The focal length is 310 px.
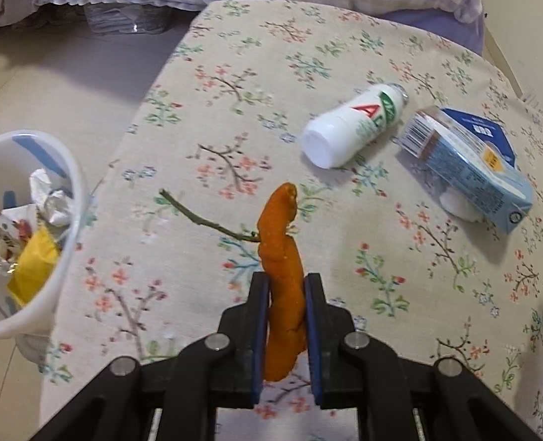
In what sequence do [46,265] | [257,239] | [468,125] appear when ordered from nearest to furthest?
[257,239] → [46,265] → [468,125]

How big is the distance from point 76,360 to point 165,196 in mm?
122

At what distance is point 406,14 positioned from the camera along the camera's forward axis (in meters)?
0.35

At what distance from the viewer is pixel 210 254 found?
0.18 metres

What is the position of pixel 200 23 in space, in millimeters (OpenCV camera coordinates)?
(-87, -228, 299)

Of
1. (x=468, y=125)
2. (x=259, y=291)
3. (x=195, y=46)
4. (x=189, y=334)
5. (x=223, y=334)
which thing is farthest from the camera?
(x=195, y=46)

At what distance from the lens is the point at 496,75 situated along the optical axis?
1.088 ft

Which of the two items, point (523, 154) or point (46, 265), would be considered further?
point (523, 154)

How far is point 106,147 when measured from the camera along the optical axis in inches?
22.40

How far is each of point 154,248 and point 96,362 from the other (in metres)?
0.08

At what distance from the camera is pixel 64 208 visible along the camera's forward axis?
0.783 ft

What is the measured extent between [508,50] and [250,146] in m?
1.76

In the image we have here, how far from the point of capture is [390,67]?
0.30 m

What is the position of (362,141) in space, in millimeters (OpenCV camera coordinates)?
(64, -55, 205)

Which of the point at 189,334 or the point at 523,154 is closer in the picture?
the point at 189,334

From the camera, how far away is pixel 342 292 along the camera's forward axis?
17.9 cm

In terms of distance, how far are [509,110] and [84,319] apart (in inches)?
20.18

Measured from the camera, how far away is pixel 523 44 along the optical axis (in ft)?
3.09

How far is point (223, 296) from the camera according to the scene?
0.555 feet

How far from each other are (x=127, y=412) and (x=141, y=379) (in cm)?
1.4

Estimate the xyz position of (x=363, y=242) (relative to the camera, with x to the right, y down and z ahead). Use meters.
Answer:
(0.061, 0.015, 0.197)

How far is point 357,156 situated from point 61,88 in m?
0.80

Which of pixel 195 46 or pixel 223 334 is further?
pixel 195 46
